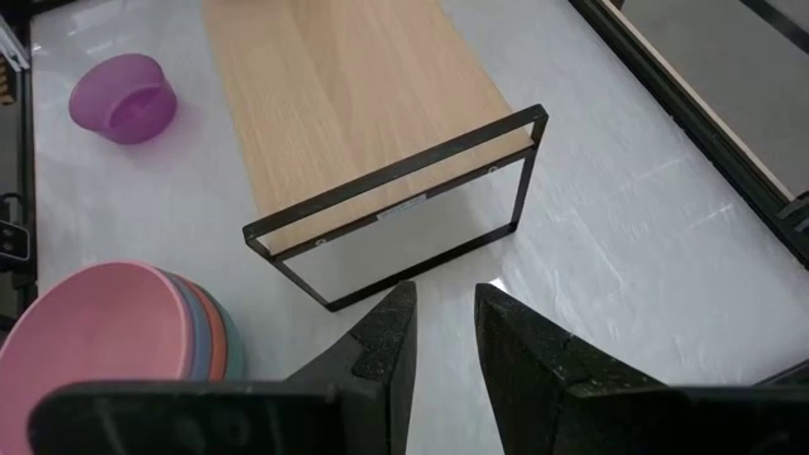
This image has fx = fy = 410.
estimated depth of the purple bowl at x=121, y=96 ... 534 mm
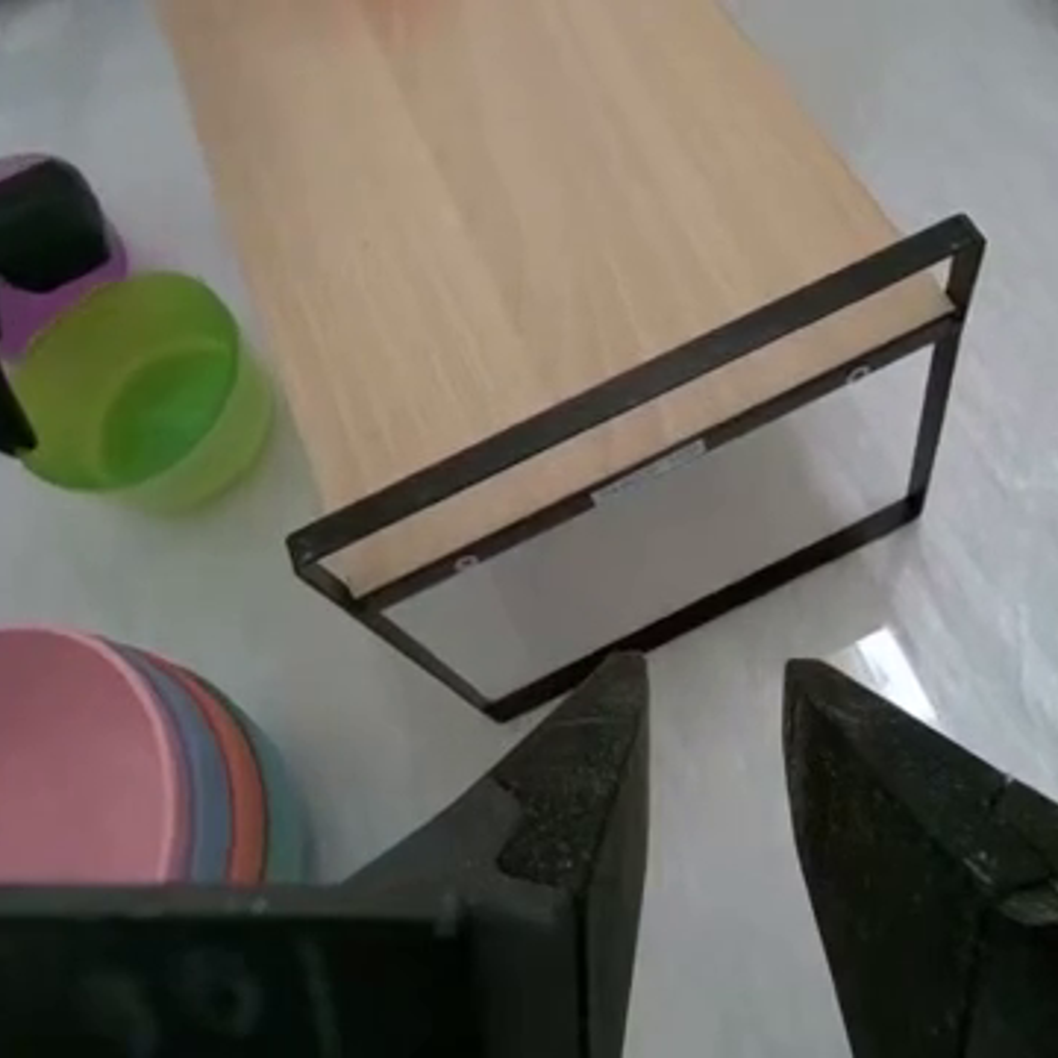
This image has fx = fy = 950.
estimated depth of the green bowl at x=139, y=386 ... 512 mm
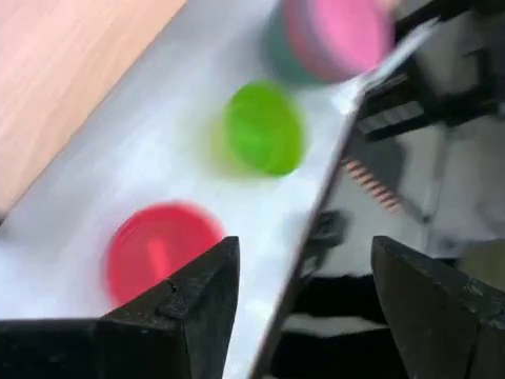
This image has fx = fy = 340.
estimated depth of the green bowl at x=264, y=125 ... 478 mm
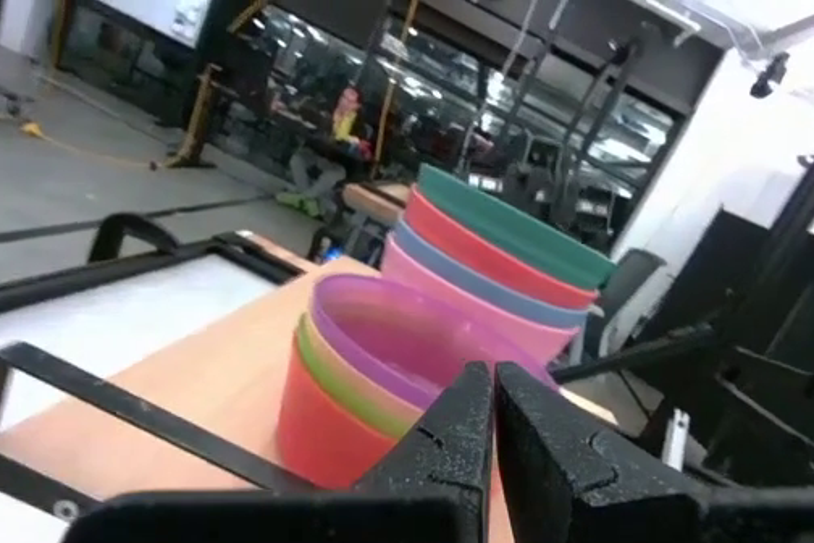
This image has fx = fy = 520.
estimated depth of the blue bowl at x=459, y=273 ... 315 mm
